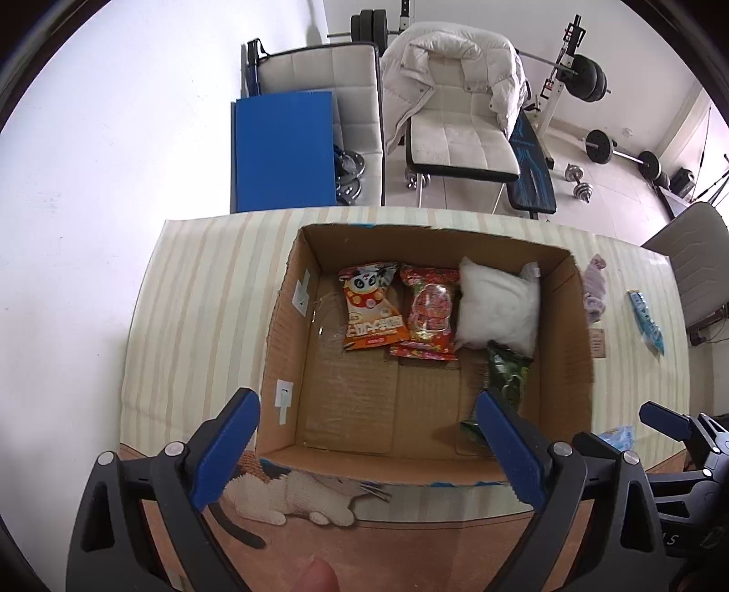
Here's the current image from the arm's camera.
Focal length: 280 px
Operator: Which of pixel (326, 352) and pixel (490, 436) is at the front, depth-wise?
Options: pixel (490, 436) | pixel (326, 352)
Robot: pixel (490, 436)
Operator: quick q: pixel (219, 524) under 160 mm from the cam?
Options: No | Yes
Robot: No
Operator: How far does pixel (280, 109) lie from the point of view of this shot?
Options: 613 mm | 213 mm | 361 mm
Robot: 613 mm
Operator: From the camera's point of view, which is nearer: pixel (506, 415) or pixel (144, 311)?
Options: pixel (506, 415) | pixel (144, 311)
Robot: pixel (506, 415)
